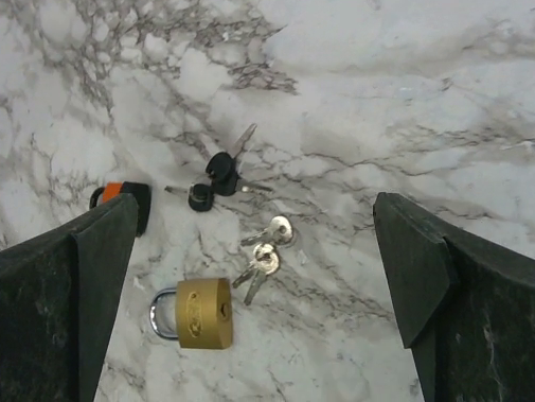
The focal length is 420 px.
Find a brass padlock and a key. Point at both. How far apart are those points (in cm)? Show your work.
Brass padlock: at (202, 298), depth ≈ 29.6 cm
Key: at (278, 232), depth ≈ 29.5 cm
Difference across the image ≈ 7.2 cm
Depth difference = 29.6 - 29.5 = 0.1 cm
Distance = sqrt(difference across the image^2 + depth difference^2) = sqrt(7.2^2 + 0.1^2) = 7.2 cm
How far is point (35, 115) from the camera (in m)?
0.481
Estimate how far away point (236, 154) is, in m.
0.324
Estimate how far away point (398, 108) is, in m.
0.268
